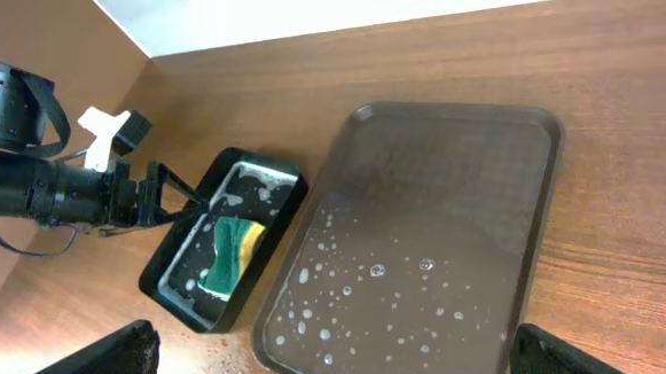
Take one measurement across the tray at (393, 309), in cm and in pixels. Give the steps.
Real size ~ 29.8 cm
Opposite edges: (299, 225), (531, 279)
Size in the image = sqrt((531 - 299)**2 + (279 - 225)**2) = 238 px
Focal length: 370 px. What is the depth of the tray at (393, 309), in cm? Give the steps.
Distance from the camera = focal length * real size / size in the image = 370 * 29.8 / 238 = 46.3 cm
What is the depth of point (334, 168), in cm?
56.7
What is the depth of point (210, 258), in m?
0.582
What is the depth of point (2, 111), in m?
0.295
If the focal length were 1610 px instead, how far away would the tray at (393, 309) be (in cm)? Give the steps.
Distance from the camera = focal length * real size / size in the image = 1610 * 29.8 / 238 = 201.6 cm
